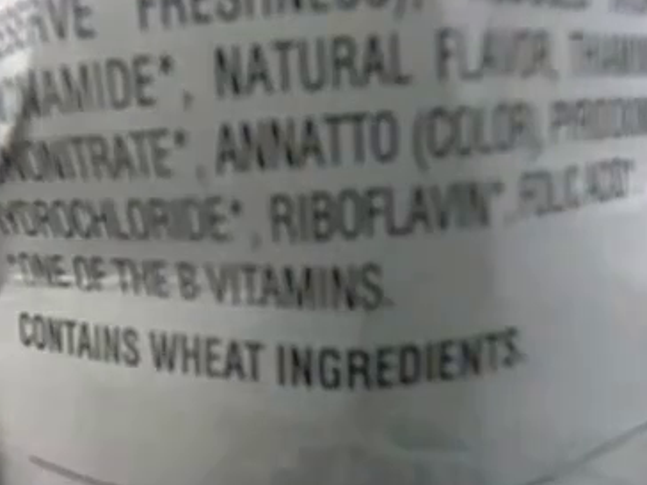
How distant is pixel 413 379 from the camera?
5.5 centimetres

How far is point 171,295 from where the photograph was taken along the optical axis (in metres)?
0.05

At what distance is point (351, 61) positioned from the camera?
52mm

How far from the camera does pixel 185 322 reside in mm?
54

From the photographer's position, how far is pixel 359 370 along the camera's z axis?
2.13 inches

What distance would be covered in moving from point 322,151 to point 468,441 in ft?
0.10

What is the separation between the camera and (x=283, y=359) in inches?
2.11

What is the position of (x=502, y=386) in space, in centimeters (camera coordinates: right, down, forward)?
(1.6, 1.3, 5.7)

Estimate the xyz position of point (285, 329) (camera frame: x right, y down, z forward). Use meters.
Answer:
(-0.004, 0.008, 0.053)

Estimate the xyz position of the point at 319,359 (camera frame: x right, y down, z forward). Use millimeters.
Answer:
(-1, 11, 54)

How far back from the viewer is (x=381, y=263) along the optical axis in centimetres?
5.4

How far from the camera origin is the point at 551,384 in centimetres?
6.0

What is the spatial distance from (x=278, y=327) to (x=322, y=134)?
0.02m

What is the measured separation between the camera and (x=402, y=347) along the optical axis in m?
0.06
